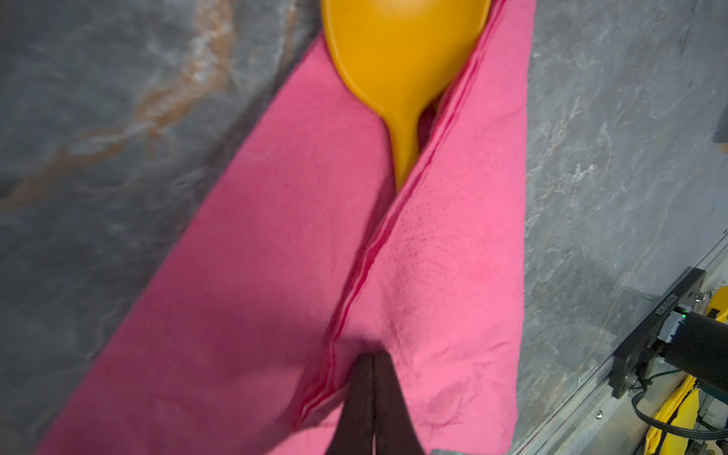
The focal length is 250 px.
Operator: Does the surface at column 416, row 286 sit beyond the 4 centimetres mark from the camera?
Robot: Yes
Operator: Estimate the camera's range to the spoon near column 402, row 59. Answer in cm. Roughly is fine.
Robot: About 6 centimetres
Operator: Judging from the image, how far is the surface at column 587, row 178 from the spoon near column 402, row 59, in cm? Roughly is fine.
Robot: About 14 centimetres
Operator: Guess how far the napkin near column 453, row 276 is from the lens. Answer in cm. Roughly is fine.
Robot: About 9 centimetres
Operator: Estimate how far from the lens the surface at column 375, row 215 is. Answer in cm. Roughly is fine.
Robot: About 8 centimetres
